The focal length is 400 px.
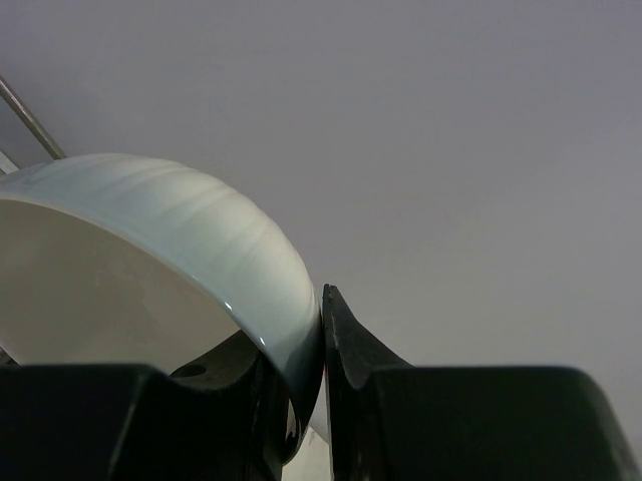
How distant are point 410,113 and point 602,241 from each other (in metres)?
0.168

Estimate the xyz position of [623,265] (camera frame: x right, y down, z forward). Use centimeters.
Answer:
(22.2, 1.6, 29.0)

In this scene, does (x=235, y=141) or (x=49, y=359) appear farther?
(x=235, y=141)

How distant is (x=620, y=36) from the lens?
0.202 meters

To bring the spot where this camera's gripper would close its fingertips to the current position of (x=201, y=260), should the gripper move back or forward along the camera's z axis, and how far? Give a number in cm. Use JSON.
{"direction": "back", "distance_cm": 6.3}

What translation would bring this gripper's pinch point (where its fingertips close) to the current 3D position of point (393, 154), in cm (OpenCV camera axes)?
(5.3, -7.9, 11.7)

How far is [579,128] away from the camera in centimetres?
23.4

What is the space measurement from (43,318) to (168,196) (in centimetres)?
9.2

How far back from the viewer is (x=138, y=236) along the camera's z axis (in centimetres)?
8.1

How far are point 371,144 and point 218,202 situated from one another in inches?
7.23

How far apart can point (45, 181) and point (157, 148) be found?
222mm

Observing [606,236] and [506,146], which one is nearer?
[506,146]

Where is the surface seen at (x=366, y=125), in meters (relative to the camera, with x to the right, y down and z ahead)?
(0.028, -0.076, 0.256)

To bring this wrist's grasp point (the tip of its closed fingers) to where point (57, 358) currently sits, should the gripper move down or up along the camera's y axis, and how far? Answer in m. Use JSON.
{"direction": "down", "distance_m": 0.024}

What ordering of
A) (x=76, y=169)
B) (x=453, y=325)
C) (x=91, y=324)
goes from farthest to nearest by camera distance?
(x=453, y=325), (x=91, y=324), (x=76, y=169)

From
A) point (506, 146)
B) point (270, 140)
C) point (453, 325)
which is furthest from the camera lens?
point (453, 325)

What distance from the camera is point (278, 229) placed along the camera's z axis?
0.116m

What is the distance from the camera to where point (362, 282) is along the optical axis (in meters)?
0.351

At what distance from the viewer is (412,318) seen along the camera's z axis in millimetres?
369

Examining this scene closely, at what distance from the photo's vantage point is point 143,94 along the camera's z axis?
0.267 meters

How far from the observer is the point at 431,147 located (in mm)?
258

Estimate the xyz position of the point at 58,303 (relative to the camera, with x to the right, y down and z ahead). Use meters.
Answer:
(-0.098, 0.022, 0.145)

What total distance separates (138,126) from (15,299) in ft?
0.602

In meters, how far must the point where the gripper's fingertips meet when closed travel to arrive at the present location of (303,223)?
0.174

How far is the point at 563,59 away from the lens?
213mm

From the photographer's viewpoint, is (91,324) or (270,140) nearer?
(91,324)

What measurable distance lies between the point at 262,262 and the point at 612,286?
0.317m
